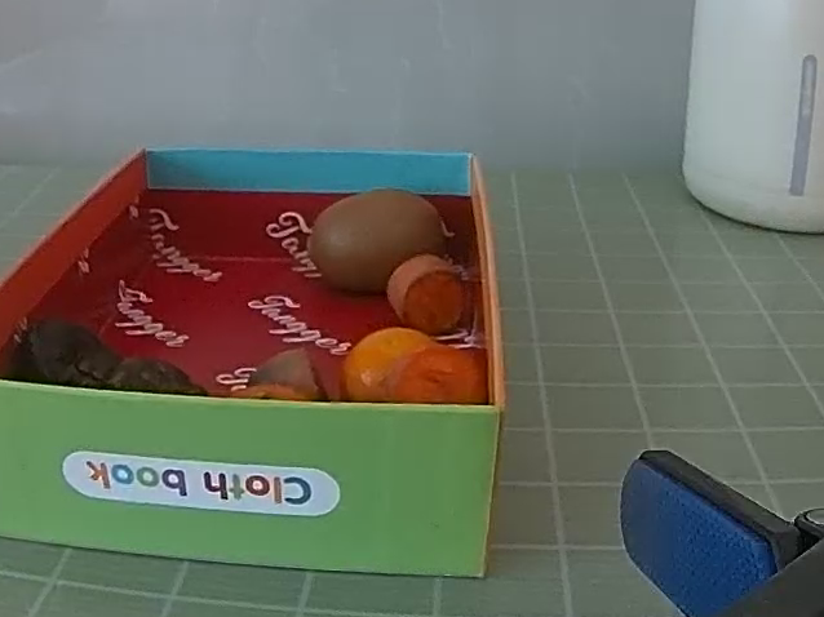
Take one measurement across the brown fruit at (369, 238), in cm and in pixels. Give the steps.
Physical size: about 5.8 cm
Opposite edges: (321, 276), (422, 198)
Apparent size = sqrt((422 - 321)^2 + (276 - 198)^2) = 128 px
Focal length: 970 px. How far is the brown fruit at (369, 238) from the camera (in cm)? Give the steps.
Distance = focal length * physical size / apparent size = 970 * 5.8 / 128 = 44.0 cm
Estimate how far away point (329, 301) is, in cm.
44.5
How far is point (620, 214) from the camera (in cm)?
54.5
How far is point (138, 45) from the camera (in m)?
0.668
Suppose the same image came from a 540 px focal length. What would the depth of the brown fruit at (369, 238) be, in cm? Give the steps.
Distance = focal length * physical size / apparent size = 540 * 5.8 / 128 = 24.5 cm
